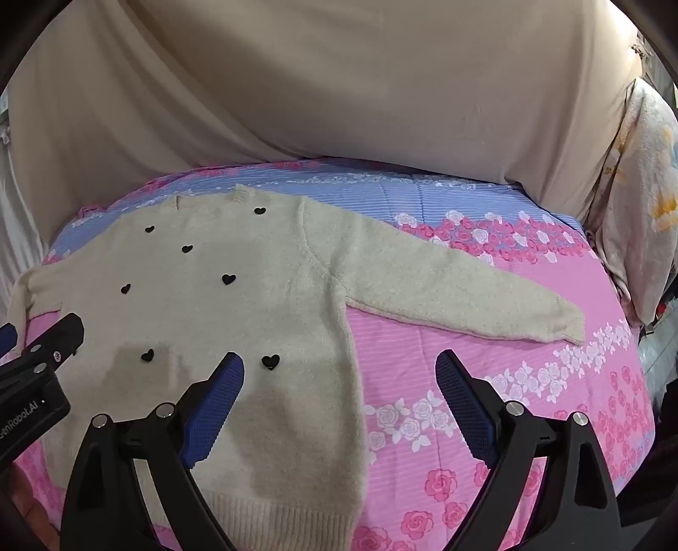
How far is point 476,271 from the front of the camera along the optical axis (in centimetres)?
33.5

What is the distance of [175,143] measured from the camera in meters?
0.43

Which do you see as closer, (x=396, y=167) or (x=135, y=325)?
(x=135, y=325)

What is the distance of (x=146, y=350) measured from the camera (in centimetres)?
20.4

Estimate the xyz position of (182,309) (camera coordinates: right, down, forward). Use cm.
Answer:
(-17.1, 3.0, 24.1)

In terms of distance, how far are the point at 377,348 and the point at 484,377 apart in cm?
12.1

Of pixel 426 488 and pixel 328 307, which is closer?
pixel 426 488

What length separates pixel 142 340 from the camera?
210mm

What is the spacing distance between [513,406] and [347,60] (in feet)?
1.46

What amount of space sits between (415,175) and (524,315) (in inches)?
13.12

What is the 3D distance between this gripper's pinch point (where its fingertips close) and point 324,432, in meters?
0.10

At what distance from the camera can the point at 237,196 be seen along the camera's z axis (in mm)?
366

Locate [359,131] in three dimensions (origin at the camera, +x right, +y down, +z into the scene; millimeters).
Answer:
(27, -268, 423)

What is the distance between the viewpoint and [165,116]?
0.37m

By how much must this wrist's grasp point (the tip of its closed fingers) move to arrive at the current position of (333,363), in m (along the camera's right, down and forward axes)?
(-0.010, 0.036, 0.095)

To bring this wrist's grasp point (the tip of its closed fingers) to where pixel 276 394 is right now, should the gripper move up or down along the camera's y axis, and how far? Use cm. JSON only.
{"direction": "down", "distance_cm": 5.8}

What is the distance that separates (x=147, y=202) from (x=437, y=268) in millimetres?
525

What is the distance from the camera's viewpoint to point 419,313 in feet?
0.92

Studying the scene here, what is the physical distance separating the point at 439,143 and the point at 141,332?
537mm

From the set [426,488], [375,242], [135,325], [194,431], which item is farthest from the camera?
[375,242]

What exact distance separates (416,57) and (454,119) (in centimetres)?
13.5

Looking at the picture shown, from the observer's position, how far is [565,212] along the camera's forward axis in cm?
45.7

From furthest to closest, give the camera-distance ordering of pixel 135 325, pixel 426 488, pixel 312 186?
pixel 312 186 → pixel 135 325 → pixel 426 488

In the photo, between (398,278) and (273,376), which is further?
(398,278)

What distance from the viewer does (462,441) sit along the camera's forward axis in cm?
19.6

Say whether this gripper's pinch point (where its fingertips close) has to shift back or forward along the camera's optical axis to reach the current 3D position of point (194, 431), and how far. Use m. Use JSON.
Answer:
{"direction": "back", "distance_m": 0.067}

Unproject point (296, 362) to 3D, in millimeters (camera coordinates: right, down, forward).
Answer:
(-42, 71, 222)
